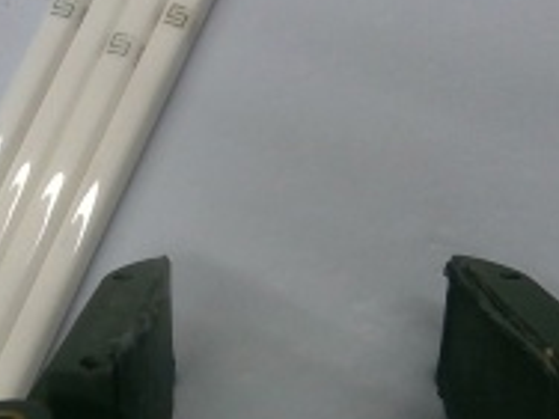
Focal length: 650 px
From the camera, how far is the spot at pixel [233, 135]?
12.6 cm
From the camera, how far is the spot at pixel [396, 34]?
13.7 cm
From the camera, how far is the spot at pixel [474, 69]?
13.3 cm
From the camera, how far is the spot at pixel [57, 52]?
12.8 cm
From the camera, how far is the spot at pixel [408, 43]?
13.6 cm
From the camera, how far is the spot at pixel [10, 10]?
13.8 cm
